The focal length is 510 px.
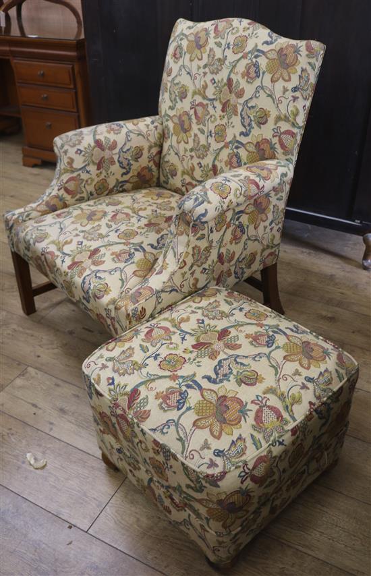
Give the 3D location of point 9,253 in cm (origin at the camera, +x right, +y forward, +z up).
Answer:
(-74, 213, 14)

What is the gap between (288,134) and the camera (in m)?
1.33

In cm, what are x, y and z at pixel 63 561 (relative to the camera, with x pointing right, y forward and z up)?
(-26, 107, -57)

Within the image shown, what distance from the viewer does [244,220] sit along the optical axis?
124 cm

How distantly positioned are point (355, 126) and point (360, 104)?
0.08m

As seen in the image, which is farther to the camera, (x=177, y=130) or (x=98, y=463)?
(x=177, y=130)

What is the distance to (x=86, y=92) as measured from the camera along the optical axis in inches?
99.7

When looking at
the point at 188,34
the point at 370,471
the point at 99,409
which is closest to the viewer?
the point at 99,409

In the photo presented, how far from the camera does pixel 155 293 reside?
117 cm

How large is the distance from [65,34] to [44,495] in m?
2.17

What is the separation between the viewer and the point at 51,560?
107cm

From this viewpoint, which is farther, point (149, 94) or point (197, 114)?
point (149, 94)

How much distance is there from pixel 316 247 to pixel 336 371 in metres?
1.16

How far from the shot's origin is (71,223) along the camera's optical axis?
1446mm

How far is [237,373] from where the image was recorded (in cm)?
97

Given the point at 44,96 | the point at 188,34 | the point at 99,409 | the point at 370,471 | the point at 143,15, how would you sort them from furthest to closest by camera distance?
the point at 44,96 > the point at 143,15 > the point at 188,34 > the point at 370,471 > the point at 99,409

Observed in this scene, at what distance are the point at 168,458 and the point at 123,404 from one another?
0.45 ft

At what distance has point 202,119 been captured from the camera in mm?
1479

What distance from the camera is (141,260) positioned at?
4.23ft

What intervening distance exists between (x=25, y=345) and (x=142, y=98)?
1.15 meters

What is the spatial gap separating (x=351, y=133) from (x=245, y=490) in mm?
1355

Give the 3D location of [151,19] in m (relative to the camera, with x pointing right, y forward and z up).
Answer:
(-0.13, 1.95, 1.03)

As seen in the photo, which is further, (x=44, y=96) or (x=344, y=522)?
(x=44, y=96)
